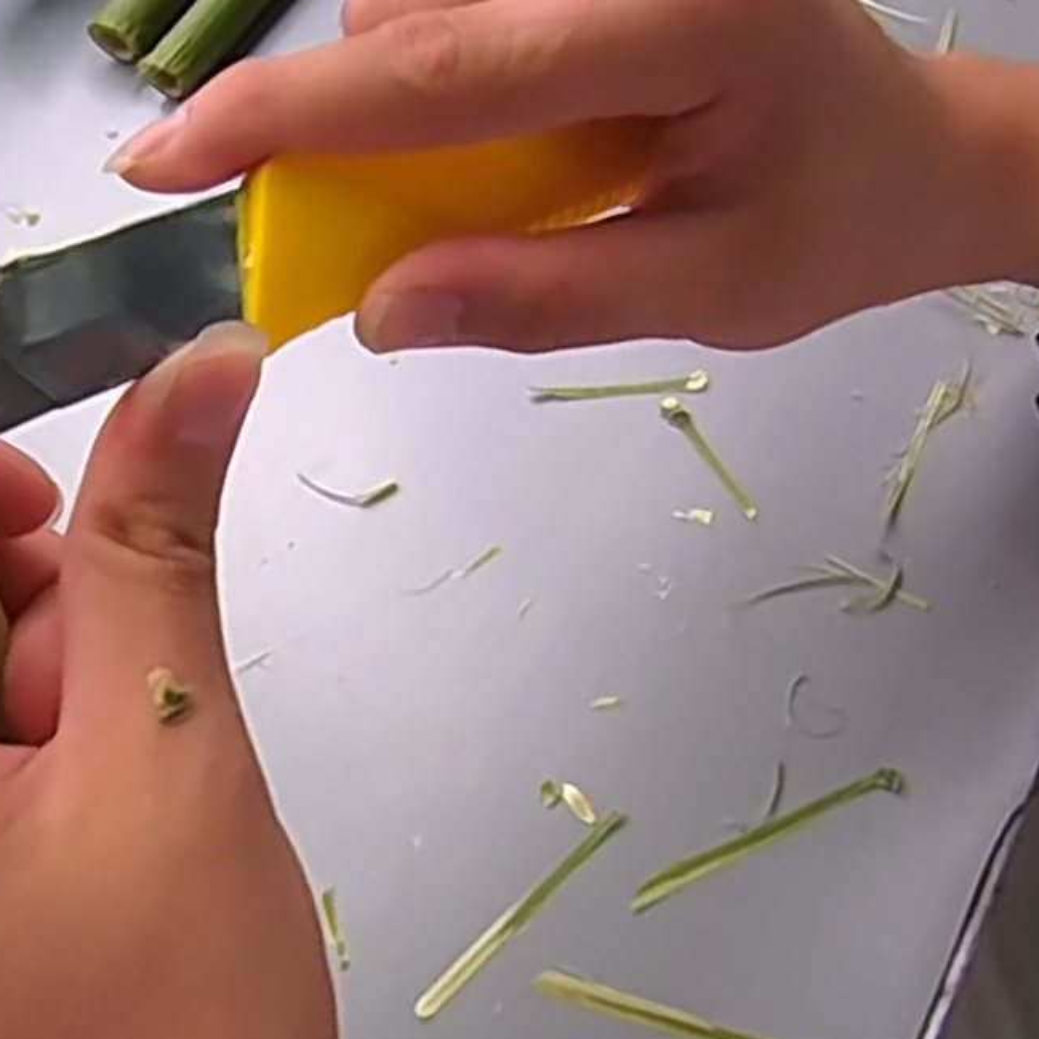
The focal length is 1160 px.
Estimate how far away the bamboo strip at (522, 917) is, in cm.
25.0
